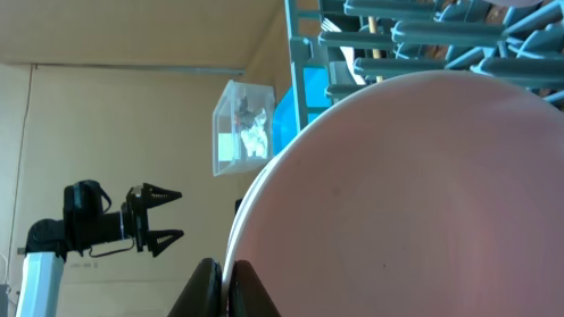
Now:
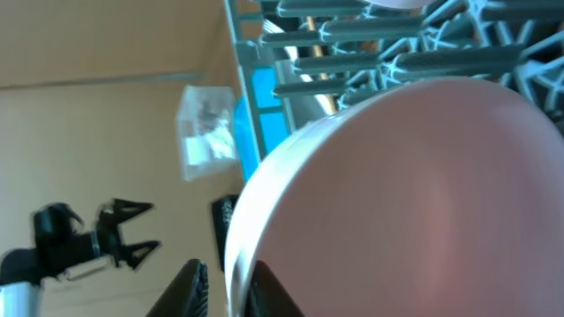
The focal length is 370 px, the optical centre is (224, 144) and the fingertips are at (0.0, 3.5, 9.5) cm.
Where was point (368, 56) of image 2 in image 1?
[434, 64]
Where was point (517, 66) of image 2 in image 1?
out of view
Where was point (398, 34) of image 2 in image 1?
[473, 42]
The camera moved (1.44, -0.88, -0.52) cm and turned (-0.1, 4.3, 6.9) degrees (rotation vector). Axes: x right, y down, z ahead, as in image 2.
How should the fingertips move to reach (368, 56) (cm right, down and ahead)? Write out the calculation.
Same point in image 1: (434, 64)
Lens distortion: small
Corrected for the turn = (434, 64) rotated by (0.1, -4.3, -6.9) degrees = (388, 44)
Shift in x = 388 − 368 = 20 px
Pixels from centre = 388 − 224 = 164 px
Depth = (focal length × move right − pixels from centre × move ahead) ÷ shift = (370 × 1.44 − 164 × (-0.52)) ÷ 20 = (532.8 − (-85.28)) ÷ 20 = 618.08 ÷ 20 = 30.9 cm
Right of the camera ≈ 12.2 cm
Down from the camera ≈ -7.4 cm
From the fingertips = (right, down, depth) − fingertips = (12.2, -7.4, 30.9) − (0.0, 3.5, 9.5) = (12.2, -10.9, 21.4) cm
Between the fingers? no
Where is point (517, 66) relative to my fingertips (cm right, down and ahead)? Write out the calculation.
Same point in image 1: out of view, so can't triangulate
Estimated depth ≈ 19.5 cm
Right of the camera ≈ 15.7 cm
Down from the camera ≈ -4.1 cm
From the fingertips = (right, down, depth) − fingertips = (15.7, -4.1, 19.5) − (0.0, 3.5, 9.5) = (15.7, -7.6, 10.0) cm
Between the fingers? no
